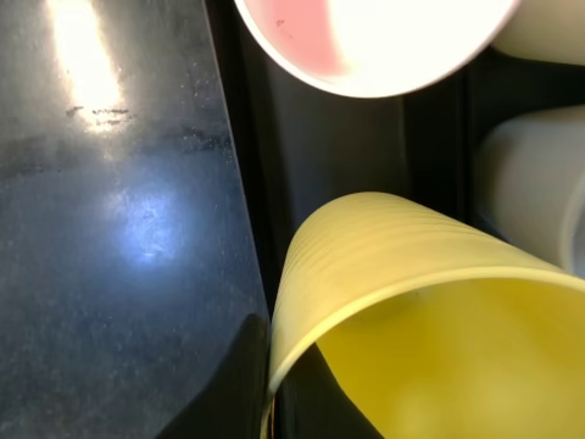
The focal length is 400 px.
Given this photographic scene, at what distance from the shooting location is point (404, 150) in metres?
0.20

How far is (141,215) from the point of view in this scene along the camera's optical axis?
7.82 inches

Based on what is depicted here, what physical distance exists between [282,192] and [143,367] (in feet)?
0.43

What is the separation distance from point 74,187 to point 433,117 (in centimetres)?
17.9

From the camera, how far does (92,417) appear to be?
226mm

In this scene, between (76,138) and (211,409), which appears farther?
(76,138)

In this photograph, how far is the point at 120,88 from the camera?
181 millimetres

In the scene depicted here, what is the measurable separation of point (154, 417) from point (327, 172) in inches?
7.06

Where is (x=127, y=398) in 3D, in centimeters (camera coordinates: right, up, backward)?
(-9.9, -10.7, -22.6)

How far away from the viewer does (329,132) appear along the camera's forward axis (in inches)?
7.75

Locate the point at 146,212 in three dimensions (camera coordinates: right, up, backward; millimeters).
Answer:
(-76, 4, -199)

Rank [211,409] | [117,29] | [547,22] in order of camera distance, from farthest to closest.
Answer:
[117,29] > [547,22] > [211,409]

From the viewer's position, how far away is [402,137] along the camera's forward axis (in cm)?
20.0

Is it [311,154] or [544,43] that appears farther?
[311,154]

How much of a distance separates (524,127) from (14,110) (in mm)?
233

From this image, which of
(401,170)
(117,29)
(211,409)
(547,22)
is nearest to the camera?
(211,409)

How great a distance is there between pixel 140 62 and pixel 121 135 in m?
0.04

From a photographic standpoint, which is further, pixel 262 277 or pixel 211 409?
pixel 262 277

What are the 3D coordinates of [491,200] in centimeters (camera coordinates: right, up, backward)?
(8.8, 0.8, -18.6)

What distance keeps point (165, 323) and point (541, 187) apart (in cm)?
18.9

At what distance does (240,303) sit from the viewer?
0.726 feet

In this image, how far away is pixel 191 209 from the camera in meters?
0.20

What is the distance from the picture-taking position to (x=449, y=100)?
0.625 ft
